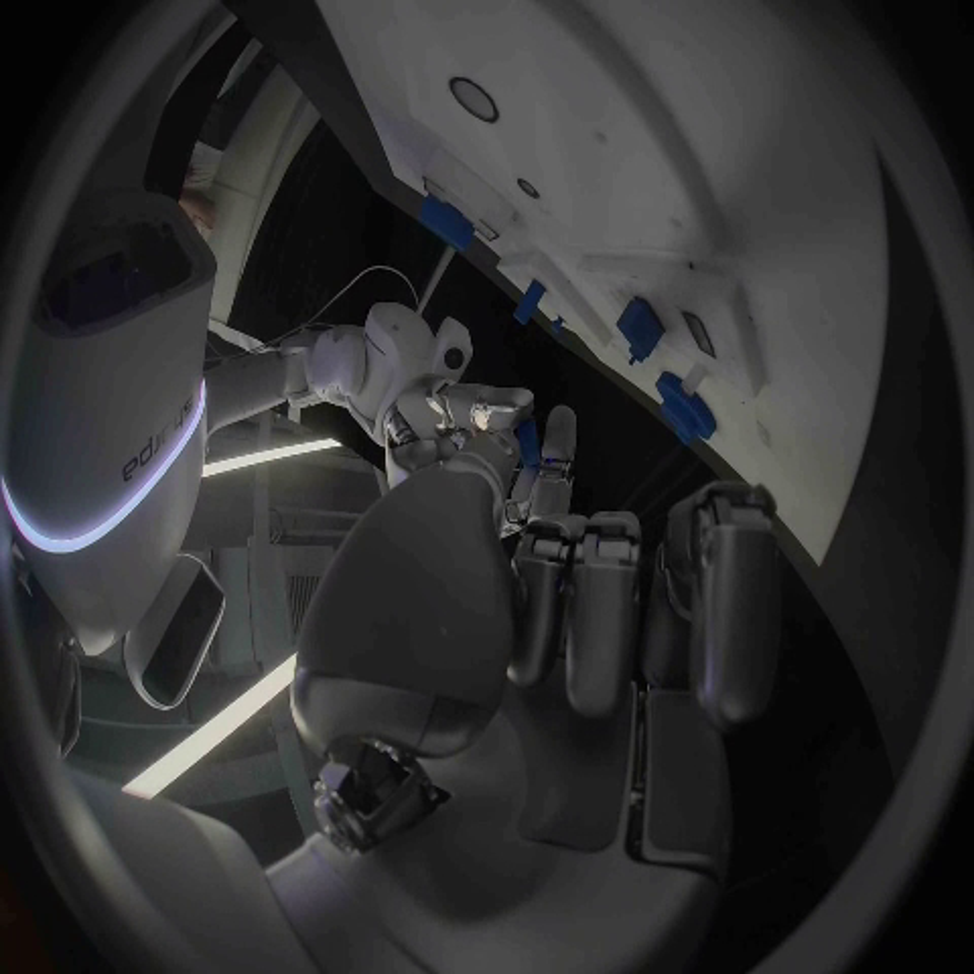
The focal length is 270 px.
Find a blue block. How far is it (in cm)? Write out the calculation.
Location: (640, 325)
Endpoints: (631, 299), (649, 353)
Apparent size = √((649 − 631)² + (353 − 299)²) = 57 px
Actual size ≈ 2.6 cm
Distance = focal length × actual size ÷ apparent size = 270 × 2.6 ÷ 57 = 12.3 cm
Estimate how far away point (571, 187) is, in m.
0.081
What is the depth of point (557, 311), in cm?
28.4
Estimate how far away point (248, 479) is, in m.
1.803
